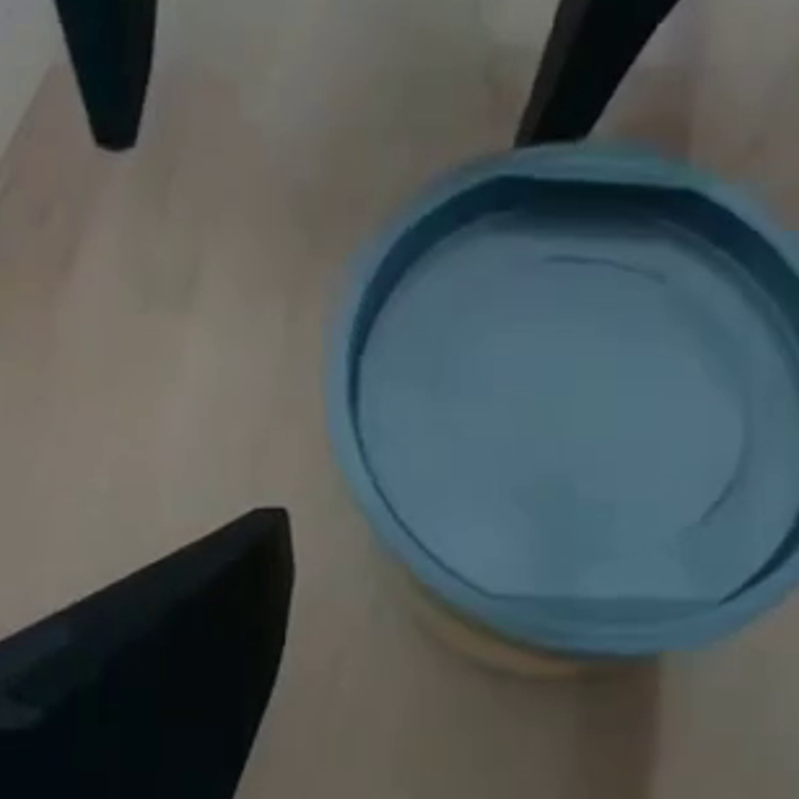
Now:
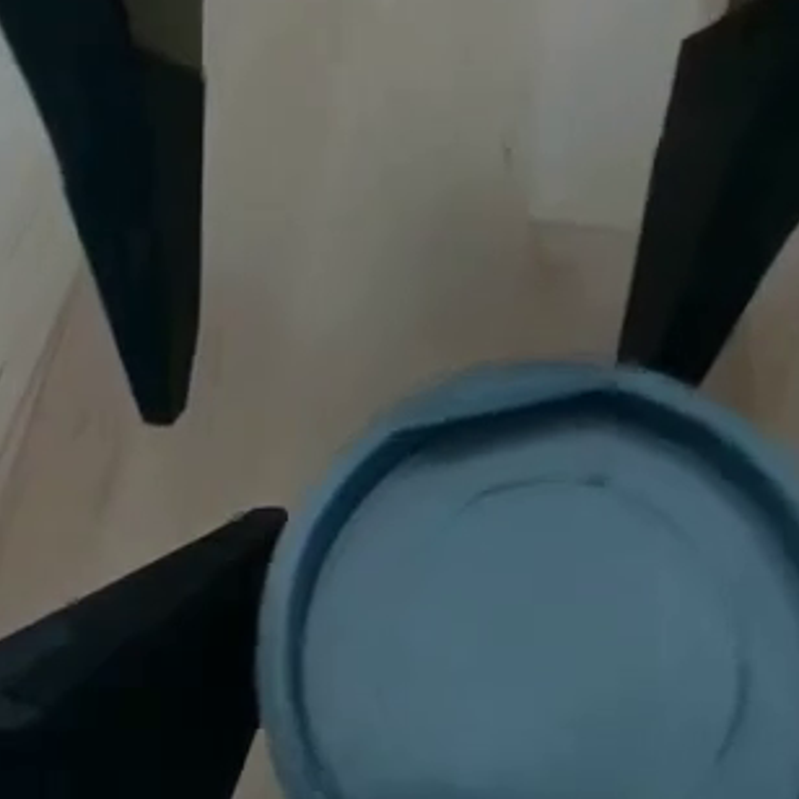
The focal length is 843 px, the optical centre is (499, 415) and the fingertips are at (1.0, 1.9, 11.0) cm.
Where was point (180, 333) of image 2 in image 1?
[135, 62]
